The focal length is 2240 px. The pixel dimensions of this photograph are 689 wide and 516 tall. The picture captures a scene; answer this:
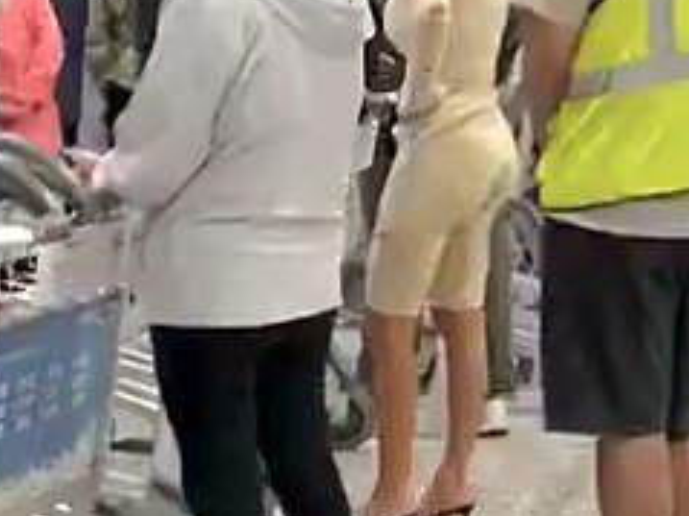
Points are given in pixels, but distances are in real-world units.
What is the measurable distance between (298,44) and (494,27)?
1.20 metres

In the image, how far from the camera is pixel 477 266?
14.8 ft

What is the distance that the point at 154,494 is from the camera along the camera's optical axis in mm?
3823

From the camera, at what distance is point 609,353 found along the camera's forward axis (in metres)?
3.56

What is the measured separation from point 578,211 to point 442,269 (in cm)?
94

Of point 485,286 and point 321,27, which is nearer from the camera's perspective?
point 321,27

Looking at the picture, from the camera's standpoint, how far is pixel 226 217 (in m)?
3.14

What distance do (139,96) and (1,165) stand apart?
269 mm

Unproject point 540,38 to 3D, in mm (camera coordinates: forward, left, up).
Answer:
(3497, -304, 340)

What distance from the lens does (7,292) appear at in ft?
10.7

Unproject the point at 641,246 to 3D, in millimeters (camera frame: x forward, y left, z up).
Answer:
(3526, -461, 19)

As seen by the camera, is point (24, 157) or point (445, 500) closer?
point (24, 157)

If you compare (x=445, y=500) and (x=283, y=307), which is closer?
(x=283, y=307)

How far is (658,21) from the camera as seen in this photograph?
3468 mm

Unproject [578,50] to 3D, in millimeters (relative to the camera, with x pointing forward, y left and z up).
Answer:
(3511, -363, 323)

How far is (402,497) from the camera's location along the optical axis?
14.6ft

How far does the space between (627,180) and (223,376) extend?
0.74 m

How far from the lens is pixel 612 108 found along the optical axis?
3.50 m

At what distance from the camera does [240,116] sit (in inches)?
123

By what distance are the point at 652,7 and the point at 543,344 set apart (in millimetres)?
573

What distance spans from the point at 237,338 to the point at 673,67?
84 centimetres
